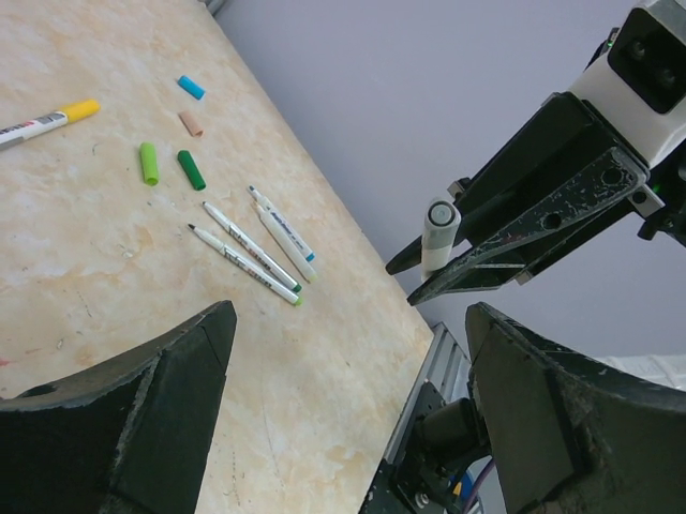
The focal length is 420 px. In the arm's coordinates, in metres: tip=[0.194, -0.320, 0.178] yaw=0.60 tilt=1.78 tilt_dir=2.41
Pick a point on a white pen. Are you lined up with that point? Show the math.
White pen: pixel (204, 235)
Spot straight below the gripper: (110, 483)
Error right in the image ≈ -0.029 m (measured in the arm's xy plane; from this camera angle, the point appears right of the landing spot)
Error up in the image ≈ 0.207 m
Image right, in the arm's axes = (cos(yaw), sin(yaw)) = (cos(0.60), sin(0.60)) = (0.825, 0.565)
Image up, in the arm's axes = (-sin(yaw), cos(yaw)) = (-0.565, 0.825)
Move = error right × image right + error up × image up = -0.029 × (0.825, 0.565) + 0.207 × (-0.565, 0.825) = (-0.141, 0.154) m
Target = tip + move = (0.194, -0.320) + (-0.141, 0.154) = (0.053, -0.166) m
Length of the move = √((-0.141)² + 0.154²) = 0.209 m
Lined up (within 0.02 m)? 0.209 ≥ 0.02, so no
